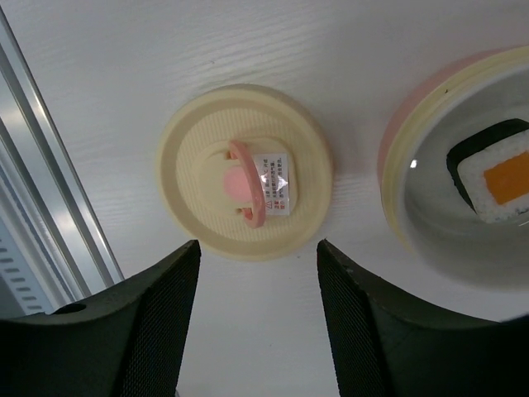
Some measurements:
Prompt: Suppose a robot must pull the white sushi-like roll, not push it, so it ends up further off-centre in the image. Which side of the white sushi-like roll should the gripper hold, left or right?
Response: Right

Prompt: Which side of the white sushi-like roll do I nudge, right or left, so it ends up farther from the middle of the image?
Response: Left

